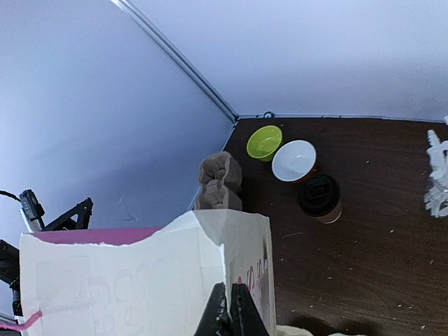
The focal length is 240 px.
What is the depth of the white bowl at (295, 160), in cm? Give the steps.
Real size ≈ 11.9 cm
Edge pixels: (277, 177), (311, 144)
Apparent size = sqrt((311 - 277)^2 + (177 - 144)^2) = 47 px
Distance from the camera = focal length * real size / apparent size = 240 * 11.9 / 47 = 60.8 cm
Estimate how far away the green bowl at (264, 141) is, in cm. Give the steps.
Real size ≈ 11.3 cm
Edge pixels: (254, 158), (275, 126)
Apparent size = sqrt((275 - 254)^2 + (158 - 126)^2) = 38 px
Distance from the camera = focal length * real size / apparent size = 240 * 11.3 / 38 = 71.4 cm
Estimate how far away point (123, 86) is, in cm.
63.3
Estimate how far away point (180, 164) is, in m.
0.812
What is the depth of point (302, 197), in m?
0.451
